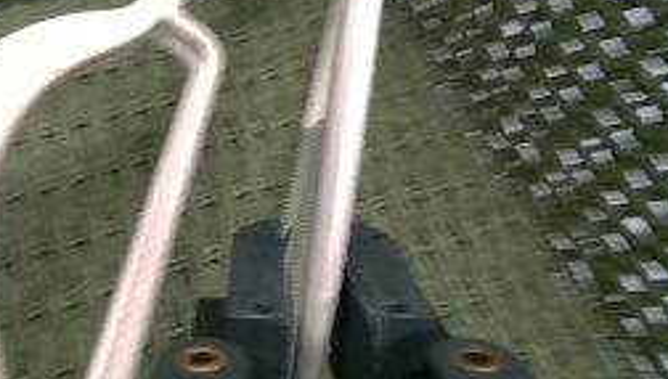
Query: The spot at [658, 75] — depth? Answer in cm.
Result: 18.5cm
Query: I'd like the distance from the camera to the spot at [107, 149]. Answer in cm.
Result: 22.5cm
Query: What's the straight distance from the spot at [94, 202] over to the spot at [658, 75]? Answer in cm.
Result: 19.1cm
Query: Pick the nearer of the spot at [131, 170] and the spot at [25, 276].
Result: The spot at [25, 276]
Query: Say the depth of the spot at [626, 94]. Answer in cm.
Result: 19.6cm
